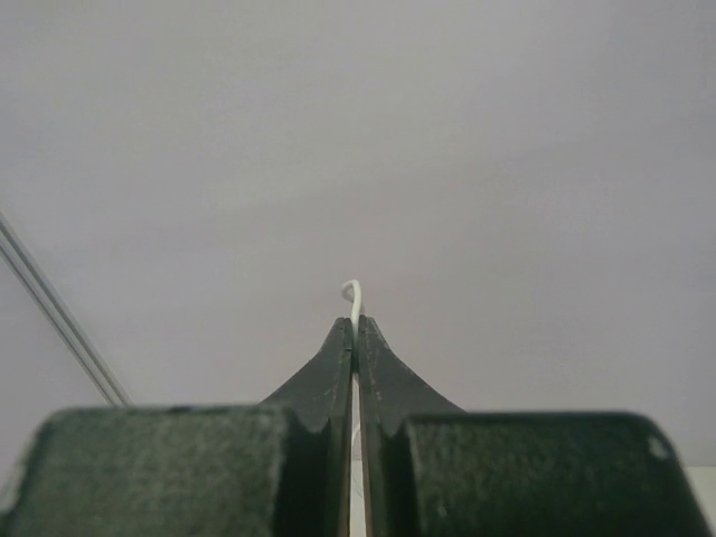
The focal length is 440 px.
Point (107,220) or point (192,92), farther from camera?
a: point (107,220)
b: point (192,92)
a: point (107,220)
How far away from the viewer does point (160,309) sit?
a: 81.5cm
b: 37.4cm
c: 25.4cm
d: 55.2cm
a: 81.5cm
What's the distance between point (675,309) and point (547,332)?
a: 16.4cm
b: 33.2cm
a: 16.4cm
